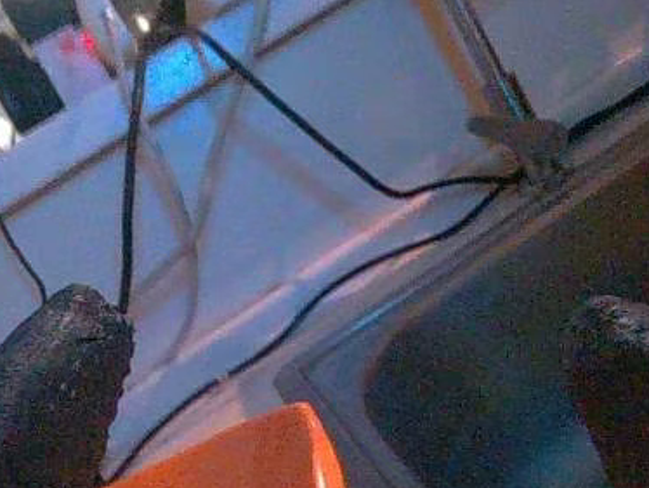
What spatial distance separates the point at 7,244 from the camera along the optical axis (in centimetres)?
49.5

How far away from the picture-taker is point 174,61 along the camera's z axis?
1.652 feet

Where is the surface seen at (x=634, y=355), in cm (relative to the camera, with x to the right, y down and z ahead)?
(3.6, 1.3, 8.4)

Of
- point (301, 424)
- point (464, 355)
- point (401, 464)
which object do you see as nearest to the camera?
point (301, 424)

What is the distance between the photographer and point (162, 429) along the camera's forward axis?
1.709ft

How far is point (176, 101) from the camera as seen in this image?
51.1cm

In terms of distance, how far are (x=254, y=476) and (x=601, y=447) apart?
7.37 inches

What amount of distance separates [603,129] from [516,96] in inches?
3.97

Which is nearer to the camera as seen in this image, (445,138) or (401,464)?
(401,464)

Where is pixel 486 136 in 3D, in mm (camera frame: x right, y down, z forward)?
(113, -75, 507)

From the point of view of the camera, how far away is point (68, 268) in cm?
50.5

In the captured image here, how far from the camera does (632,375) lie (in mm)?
85

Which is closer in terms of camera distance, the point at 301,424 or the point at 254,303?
the point at 301,424

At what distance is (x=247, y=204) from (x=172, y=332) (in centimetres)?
11.6

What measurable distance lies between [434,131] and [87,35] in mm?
278

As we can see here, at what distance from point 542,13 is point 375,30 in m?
0.143

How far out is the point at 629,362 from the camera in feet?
0.280

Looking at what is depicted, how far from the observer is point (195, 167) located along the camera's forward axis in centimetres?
52.5

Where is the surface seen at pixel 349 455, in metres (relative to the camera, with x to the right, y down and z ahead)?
(0.012, 0.108, 0.356)

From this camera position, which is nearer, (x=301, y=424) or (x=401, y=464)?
(x=301, y=424)

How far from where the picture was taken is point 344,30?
541 mm

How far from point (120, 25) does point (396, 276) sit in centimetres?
27.4

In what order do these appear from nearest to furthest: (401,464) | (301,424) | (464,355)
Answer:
(301,424) → (401,464) → (464,355)
